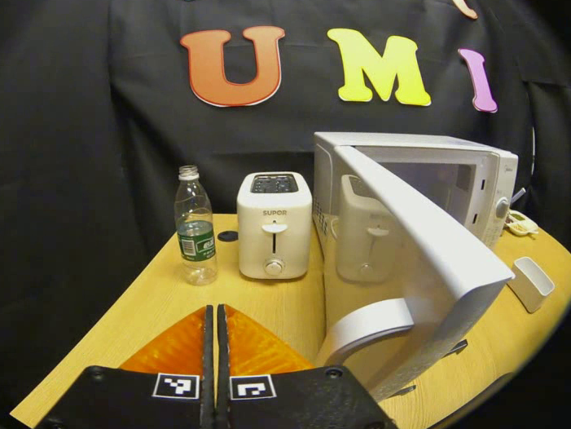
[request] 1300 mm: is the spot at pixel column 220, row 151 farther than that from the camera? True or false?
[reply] False.
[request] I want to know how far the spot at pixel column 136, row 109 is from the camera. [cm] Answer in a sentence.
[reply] Along the camera's viewing axis, the spot at pixel column 136, row 109 is 60.3 cm out.
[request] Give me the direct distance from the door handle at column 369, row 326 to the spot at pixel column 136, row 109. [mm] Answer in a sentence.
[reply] The Euclidean distance from the door handle at column 369, row 326 to the spot at pixel column 136, row 109 measures 788 mm.
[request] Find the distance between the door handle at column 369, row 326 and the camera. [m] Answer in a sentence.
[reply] The distance from the camera to the door handle at column 369, row 326 is 0.098 m.
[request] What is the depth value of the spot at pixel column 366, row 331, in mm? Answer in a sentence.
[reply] Relative to the camera, the spot at pixel column 366, row 331 sits at a depth of 96 mm.
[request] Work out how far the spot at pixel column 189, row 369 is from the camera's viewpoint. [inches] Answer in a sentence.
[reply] The range from the camera to the spot at pixel column 189, row 369 is 3.1 in.
